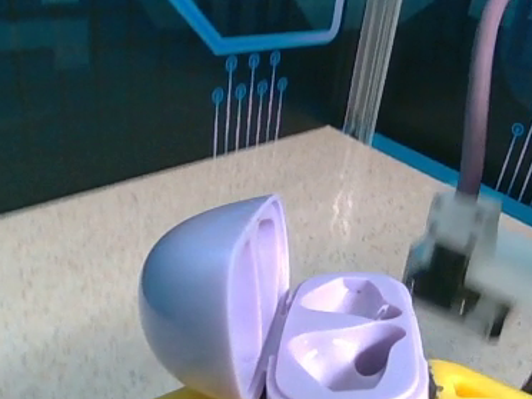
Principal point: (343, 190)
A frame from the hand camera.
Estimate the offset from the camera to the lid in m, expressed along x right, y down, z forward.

(-0.015, 0.010, 0.064)

